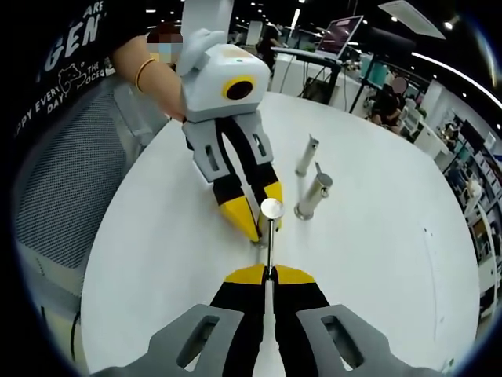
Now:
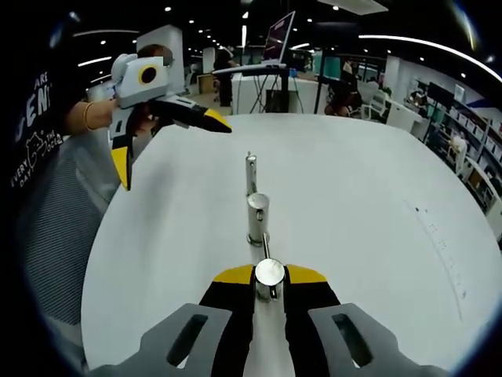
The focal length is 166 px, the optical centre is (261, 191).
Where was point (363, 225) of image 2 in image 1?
[383, 226]
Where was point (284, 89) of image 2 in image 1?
[331, 82]
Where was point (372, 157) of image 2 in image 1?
[399, 172]
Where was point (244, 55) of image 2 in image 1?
[291, 36]
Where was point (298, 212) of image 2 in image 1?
[337, 199]
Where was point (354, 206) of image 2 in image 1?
[379, 208]
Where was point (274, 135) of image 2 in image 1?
[320, 124]
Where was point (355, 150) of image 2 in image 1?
[387, 161]
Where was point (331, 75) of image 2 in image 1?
[375, 81]
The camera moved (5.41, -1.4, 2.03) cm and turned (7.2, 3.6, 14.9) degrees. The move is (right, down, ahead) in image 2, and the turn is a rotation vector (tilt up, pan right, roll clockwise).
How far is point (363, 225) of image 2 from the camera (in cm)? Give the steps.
Match in image 1: (383, 226)
Lens distortion: too large to triangulate
Depth by eye ≈ 20.1 cm
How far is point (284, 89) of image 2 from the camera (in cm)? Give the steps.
Match in image 1: (331, 82)
Lens distortion: too large to triangulate
Depth by eye ≈ 69.9 cm
